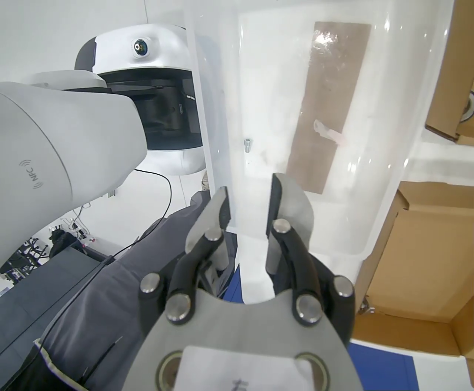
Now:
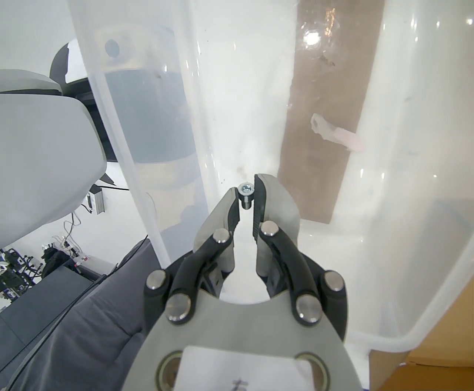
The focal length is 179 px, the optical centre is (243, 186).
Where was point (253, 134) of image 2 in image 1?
[274, 130]
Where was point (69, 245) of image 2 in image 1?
[77, 227]
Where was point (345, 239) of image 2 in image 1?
[332, 206]
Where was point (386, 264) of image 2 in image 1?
[361, 225]
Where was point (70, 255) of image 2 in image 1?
[77, 236]
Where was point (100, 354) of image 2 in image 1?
[129, 307]
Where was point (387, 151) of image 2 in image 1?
[361, 146]
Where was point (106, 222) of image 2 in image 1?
[116, 205]
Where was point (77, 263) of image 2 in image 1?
[85, 244]
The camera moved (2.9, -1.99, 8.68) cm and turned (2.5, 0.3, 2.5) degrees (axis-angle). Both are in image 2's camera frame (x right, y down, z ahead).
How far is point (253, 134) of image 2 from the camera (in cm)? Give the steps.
In image 1: (274, 130)
Lens distortion: small
Without the rotation = (274, 130) rotated by (-2.5, -0.3, -2.5) degrees = (270, 137)
Parallax in x = 270 - 253 = 17 px
Pixels from centre = 270 - 243 = 27 px
Depth = (focal length * move right - pixels from centre * move ahead) / parallax = (179 * 2.9 - 27 * 8.68) / 17 = (519.1 - 234.36) / 17 = 284.74 / 17 = 16.7 cm
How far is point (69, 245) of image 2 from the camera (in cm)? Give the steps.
In image 1: (77, 227)
Lens distortion: too large to triangulate
Depth ~ 221.8 cm
